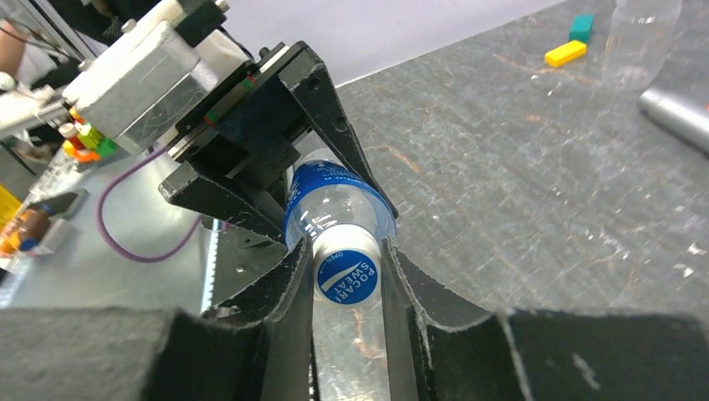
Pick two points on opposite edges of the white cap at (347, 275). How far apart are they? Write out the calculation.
Physical size ≈ 3.3 cm
Edge pixels: (347, 224), (347, 305)
Size in pixels = 305 - 224 = 81 px
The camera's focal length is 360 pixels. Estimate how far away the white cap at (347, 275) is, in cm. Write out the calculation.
Depth = focal length · physical size / size in pixels = 360 · 3.3 / 81 = 14.7 cm
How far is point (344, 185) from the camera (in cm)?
18.5
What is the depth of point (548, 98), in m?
0.487
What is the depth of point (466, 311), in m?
0.075
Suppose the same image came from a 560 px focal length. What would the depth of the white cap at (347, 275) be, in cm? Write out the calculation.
Depth = focal length · physical size / size in pixels = 560 · 3.3 / 81 = 22.8 cm
